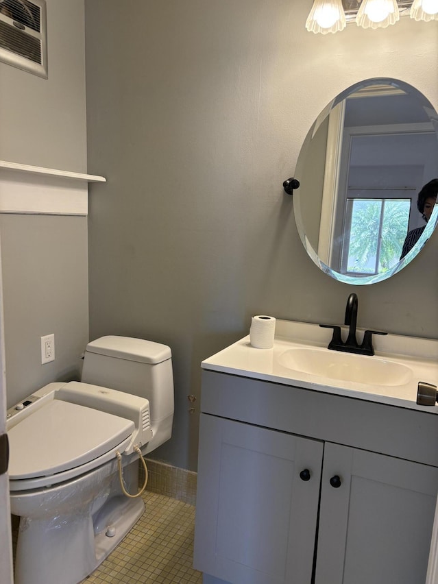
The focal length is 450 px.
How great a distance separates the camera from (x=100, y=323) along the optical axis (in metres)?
2.18

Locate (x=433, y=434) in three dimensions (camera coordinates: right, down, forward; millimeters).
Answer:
(549, 366, 1151)

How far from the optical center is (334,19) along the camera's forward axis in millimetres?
1508

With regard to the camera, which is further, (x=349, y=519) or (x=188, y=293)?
(x=188, y=293)

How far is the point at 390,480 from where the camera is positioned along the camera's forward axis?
1.20m

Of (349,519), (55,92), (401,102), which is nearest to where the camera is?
(349,519)

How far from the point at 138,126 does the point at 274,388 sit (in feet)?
4.24

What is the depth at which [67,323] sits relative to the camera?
2072mm

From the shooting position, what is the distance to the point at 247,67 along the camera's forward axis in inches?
67.2

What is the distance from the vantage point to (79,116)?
79.5 inches

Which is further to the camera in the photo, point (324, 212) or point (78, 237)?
point (78, 237)

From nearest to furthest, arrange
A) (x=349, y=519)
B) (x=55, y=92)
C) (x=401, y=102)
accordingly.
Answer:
(x=349, y=519) → (x=401, y=102) → (x=55, y=92)

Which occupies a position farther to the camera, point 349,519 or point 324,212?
point 324,212

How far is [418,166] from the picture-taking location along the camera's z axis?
151 centimetres

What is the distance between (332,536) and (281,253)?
97 cm

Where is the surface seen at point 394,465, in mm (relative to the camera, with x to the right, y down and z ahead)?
(465, 459, 1192)

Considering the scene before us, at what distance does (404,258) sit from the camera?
155 cm

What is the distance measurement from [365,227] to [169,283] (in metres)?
0.85

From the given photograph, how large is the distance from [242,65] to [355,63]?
426 millimetres

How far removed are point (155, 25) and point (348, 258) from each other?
1.25 meters

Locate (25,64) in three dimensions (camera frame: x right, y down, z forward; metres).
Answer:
(-0.74, -0.87, 1.72)

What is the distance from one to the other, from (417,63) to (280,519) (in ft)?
4.93

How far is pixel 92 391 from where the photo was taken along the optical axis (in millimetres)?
1812
